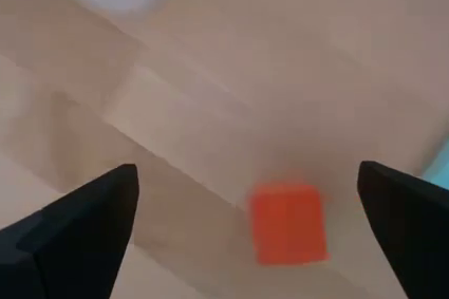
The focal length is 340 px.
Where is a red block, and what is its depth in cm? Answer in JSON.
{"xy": [285, 204], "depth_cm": 16.3}
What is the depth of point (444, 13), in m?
0.156
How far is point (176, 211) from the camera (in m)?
0.174
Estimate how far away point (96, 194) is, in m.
0.080
